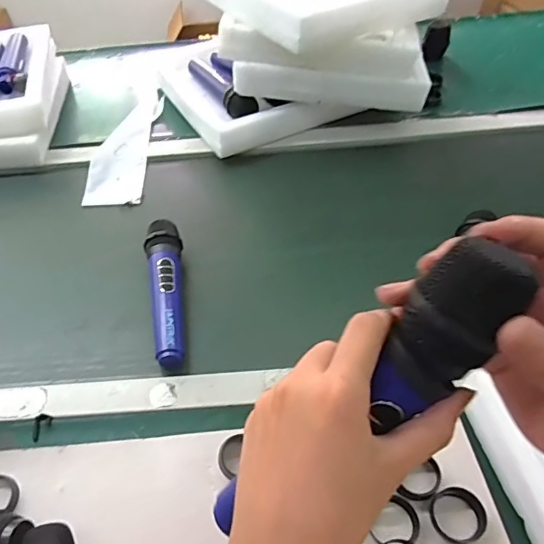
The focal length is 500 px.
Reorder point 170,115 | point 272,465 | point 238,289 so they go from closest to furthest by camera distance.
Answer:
1. point 272,465
2. point 238,289
3. point 170,115

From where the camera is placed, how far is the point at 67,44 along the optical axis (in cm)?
252.0

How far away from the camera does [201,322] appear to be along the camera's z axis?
1.998 ft

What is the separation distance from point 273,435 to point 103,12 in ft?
9.14

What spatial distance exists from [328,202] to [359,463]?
58.2 cm

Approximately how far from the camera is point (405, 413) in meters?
0.25

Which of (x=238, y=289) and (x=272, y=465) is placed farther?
(x=238, y=289)

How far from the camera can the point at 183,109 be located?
843mm

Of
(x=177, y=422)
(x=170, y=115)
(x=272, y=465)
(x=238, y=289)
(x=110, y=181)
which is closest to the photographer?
(x=272, y=465)

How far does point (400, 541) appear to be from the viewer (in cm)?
41.8

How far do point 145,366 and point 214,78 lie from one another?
1.838ft

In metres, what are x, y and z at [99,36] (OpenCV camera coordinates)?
(-0.898, -1.218, 2.587)

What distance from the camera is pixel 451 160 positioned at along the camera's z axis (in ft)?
2.71

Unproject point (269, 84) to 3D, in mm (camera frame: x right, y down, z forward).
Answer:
(-6, -280, 772)

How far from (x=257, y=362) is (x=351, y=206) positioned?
0.995 ft

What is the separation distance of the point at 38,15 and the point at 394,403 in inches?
110.53

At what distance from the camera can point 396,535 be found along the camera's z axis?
43.0 centimetres

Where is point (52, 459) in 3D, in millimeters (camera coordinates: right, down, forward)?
(-212, 182, 457)

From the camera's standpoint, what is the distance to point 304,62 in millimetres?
751

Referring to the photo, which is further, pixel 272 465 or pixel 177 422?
pixel 177 422

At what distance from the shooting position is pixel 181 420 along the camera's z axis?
0.49 meters

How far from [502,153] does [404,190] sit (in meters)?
0.19

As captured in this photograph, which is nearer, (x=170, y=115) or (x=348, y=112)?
(x=348, y=112)
